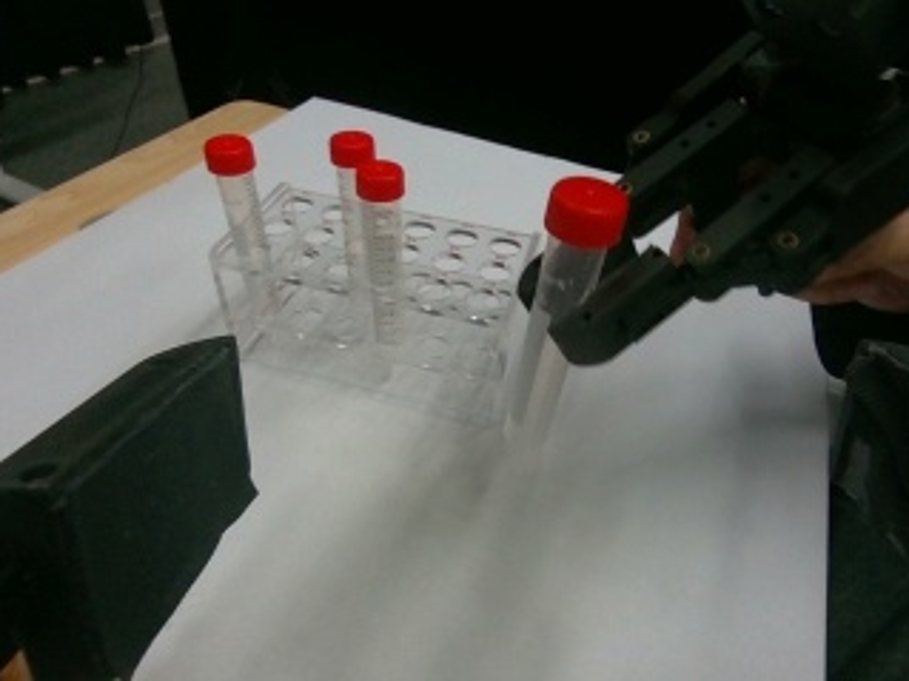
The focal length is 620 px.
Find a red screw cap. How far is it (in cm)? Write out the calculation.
Position in the image: (588, 203)
Opposite edges: (548, 202), (623, 221)
Size in the image = sqrt((623 - 548)**2 + (221 - 202)**2) = 77 px
Real size ~ 2.0 cm
Depth = focal length * real size / size in the image = 620 * 2.0 / 77 = 16.1 cm
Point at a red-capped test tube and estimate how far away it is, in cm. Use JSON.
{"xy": [377, 175], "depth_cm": 26.3}
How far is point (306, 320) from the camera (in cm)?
32.8
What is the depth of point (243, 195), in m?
0.285
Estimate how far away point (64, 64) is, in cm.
209.7
